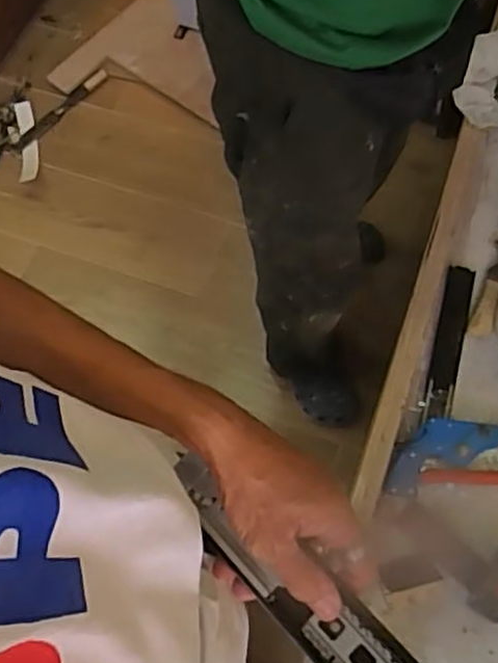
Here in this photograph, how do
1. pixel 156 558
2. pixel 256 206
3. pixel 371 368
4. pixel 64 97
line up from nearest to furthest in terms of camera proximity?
pixel 156 558, pixel 256 206, pixel 371 368, pixel 64 97

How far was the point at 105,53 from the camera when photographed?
1.730 meters

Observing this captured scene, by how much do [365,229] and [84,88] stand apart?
0.796m

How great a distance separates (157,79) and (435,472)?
3.879 feet

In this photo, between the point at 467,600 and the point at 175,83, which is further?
the point at 175,83

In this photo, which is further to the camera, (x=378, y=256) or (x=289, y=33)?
(x=378, y=256)

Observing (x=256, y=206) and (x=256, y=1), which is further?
(x=256, y=206)

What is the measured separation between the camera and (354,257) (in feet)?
2.907

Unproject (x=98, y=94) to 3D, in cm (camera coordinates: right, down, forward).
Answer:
(-38.1, -60.2, 168.5)

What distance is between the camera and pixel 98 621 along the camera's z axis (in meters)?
0.282

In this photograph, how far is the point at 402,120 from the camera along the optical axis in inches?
29.25

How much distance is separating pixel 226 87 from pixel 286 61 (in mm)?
91

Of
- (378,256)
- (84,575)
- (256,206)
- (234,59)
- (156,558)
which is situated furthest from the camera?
(378,256)

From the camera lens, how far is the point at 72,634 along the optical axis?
0.873 ft

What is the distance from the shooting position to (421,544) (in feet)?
3.059

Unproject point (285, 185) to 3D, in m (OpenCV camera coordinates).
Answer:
(0.042, -0.169, 0.767)

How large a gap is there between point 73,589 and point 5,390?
0.082 meters

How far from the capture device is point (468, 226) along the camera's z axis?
1.152 m

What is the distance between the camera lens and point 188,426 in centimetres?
39.7

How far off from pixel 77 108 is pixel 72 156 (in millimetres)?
135

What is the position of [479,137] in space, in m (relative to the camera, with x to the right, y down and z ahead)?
(0.417, -0.350, 1.176)

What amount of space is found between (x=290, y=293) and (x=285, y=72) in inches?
17.91

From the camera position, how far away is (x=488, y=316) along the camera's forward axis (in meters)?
1.065
